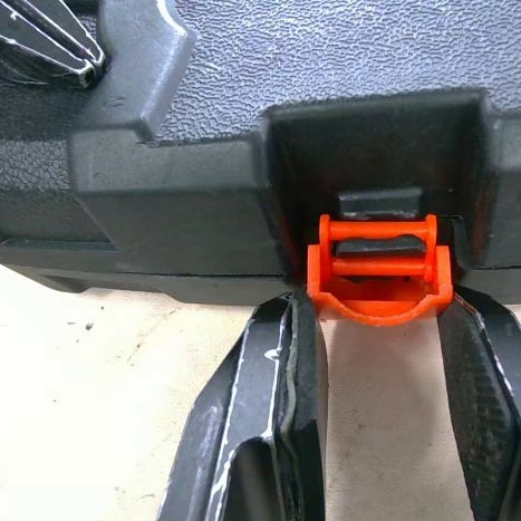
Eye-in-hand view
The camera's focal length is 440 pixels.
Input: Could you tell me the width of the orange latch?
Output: about 26 millimeters
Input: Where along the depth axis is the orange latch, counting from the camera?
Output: about 93 millimeters
